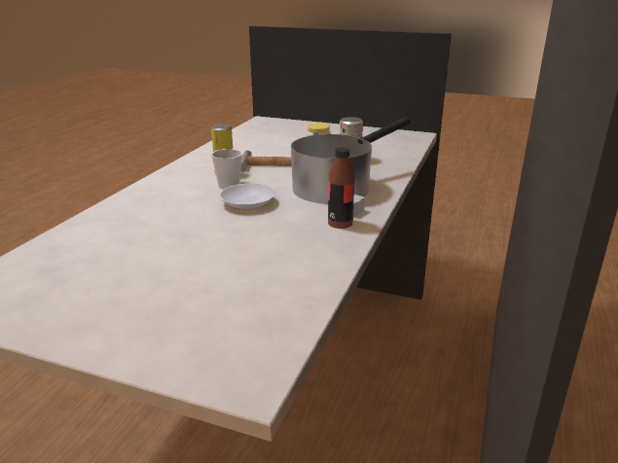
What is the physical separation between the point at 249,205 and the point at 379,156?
0.542 meters

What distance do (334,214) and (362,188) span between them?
0.593 feet

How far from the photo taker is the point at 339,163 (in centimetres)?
112.0

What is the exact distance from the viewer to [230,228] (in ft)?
3.857

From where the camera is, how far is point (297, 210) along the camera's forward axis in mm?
1258

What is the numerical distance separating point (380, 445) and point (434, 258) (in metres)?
1.113

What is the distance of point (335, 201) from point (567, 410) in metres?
1.029

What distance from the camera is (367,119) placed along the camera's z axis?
6.214 ft

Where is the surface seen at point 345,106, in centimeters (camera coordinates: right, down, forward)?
(13.0, -44.1, 190.2)

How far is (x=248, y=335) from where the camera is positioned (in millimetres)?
836

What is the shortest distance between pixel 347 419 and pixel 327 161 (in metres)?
0.782

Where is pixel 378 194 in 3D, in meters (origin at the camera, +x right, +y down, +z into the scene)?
(0.173, -0.094, 1.348)

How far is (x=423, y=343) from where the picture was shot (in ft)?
6.167

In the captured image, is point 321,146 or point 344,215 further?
point 321,146

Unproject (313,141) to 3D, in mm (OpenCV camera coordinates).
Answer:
(13, -236, 1412)

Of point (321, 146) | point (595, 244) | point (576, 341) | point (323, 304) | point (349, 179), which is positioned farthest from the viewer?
point (321, 146)

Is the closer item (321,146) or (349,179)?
(349,179)

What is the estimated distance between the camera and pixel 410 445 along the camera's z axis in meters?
1.482

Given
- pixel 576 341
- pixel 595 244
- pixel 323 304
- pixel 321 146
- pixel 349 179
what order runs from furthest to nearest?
1. pixel 321 146
2. pixel 349 179
3. pixel 323 304
4. pixel 576 341
5. pixel 595 244

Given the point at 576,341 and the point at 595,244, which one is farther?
the point at 576,341

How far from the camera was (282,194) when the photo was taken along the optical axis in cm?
134.9

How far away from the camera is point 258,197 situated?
131.7cm

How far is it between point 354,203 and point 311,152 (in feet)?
0.903
